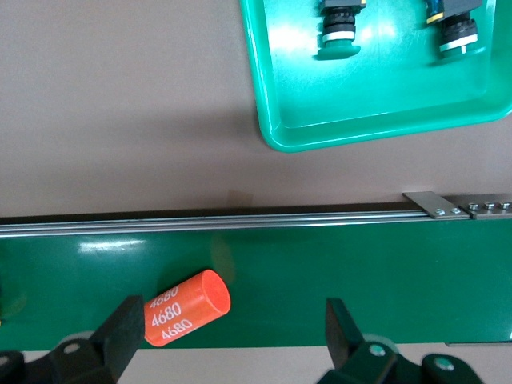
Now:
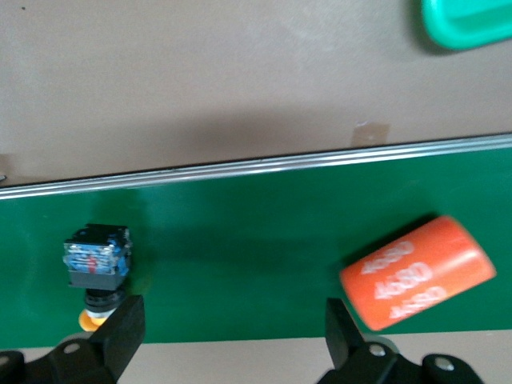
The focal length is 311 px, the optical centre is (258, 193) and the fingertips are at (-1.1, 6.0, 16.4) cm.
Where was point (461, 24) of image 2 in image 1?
[289, 134]
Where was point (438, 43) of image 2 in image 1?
[272, 147]
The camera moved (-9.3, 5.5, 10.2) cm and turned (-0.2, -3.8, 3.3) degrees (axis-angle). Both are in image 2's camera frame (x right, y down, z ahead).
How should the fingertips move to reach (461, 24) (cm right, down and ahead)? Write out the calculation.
Match in image 1: (289, 134)
Lens distortion: small
Without the rotation = (289, 134) rotated by (0.2, 3.8, -3.3) degrees = (306, 130)
Shift in x = 306 − 461 = -155 px
Pixels from centre = 306 − 258 = 48 px
Depth = (focal length × move right − pixels from centre × move ahead) / shift = (311 × (-9.3) − 48 × 10.2) / (-155) = (-2892.3 − 489.6) / (-155) = -3381.9 / (-155) = 21.8 cm
Right of the camera ≈ 14.4 cm
Down from the camera ≈ -12.0 cm
Offset = (right, down, depth) − fingertips = (14.4, -12.0, 21.8) − (-1.1, 6.0, 16.4) = (15.5, -18.0, 5.4) cm
Between the fingers? no
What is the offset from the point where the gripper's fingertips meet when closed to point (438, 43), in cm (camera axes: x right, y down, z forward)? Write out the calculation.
Match in image 1: (272, 147)
Lens distortion: small
Without the rotation = (272, 147) rotated by (0.2, 3.8, -3.3) degrees = (290, 144)
Shift in x = 290 − 438 = -148 px
Pixels from centre = 290 − 258 = 32 px
Depth = (focal length × move right − pixels from centre × move ahead) / shift = (311 × (-9.3) − 32 × 10.2) / (-148) = (-2892.3 − 326.4) / (-148) = -3218.7 / (-148) = 21.7 cm
Right of the camera ≈ 12.7 cm
Down from the camera ≈ -10.7 cm
Offset = (right, down, depth) − fingertips = (12.7, -10.7, 21.7) − (-1.1, 6.0, 16.4) = (13.8, -16.7, 5.3) cm
Between the fingers? no
